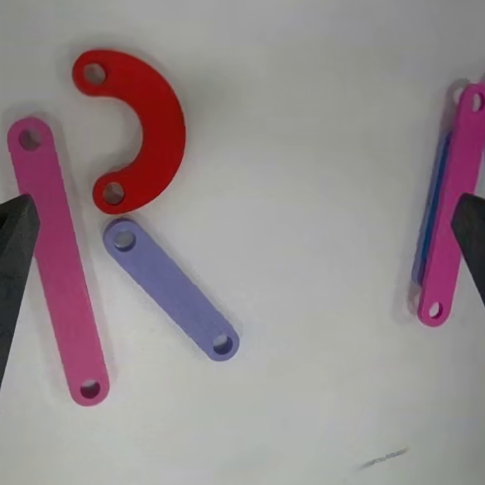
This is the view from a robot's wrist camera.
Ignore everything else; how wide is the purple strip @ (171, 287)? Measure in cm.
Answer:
roughly 1.9cm
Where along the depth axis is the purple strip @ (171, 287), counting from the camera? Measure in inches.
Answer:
roughly 9.7in
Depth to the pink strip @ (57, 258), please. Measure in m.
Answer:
roughly 0.228m
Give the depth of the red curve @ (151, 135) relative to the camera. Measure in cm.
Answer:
roughly 23.1cm
